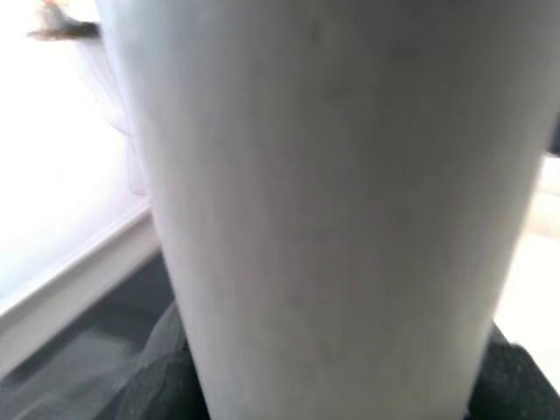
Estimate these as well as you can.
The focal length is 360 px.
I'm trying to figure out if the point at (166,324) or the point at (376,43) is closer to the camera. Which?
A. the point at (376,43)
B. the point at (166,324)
A
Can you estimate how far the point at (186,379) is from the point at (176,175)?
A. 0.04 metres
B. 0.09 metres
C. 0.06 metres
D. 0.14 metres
A
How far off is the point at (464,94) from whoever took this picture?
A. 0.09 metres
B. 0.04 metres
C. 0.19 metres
B
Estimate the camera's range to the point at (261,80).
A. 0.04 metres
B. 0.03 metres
A
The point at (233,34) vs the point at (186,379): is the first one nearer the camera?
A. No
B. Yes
B
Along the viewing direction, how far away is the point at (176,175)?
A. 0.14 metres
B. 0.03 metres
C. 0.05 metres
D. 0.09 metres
C
